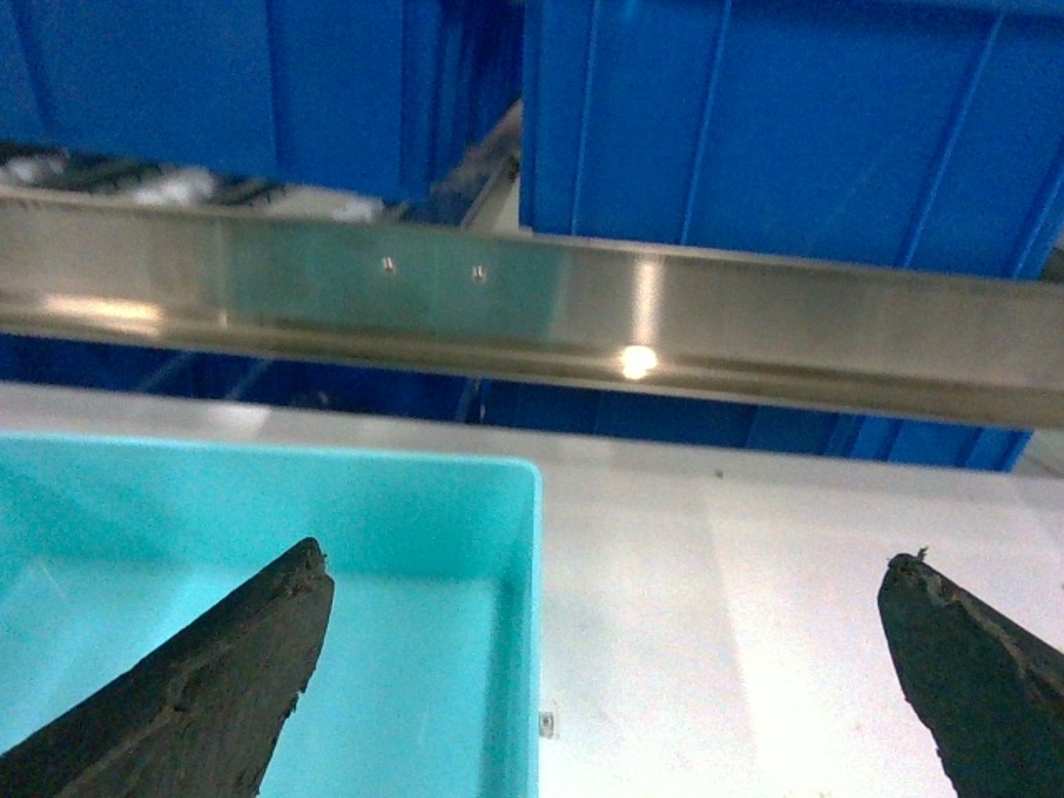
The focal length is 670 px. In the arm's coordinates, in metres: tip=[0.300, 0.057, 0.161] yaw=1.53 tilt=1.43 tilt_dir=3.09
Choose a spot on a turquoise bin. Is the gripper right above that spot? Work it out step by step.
Turquoise bin: pixel (127, 532)
Where the gripper would land: below the image
Offset right in the image ≈ -0.242 m
Offset up in the image ≈ 0.188 m
Image right, in the arm's axes = (cos(yaw), sin(yaw)) = (cos(1.53), sin(1.53)) = (0.041, 0.999)
Image up, in the arm's axes = (-sin(yaw), cos(yaw)) = (-0.999, 0.041)
Move = offset right * image right + offset up * image up = -0.242 * (0.041, 0.999) + 0.188 * (-0.999, 0.041) = (-0.198, -0.234) m
Goal = tip + move = (0.300, 0.057) + (-0.198, -0.234) = (0.102, -0.177) m
Distance to move = sqrt((-0.198)^2 + (-0.234)^2) = 0.307 m
Lined up (within 0.02 m)? 0.307 >= 0.02, so no
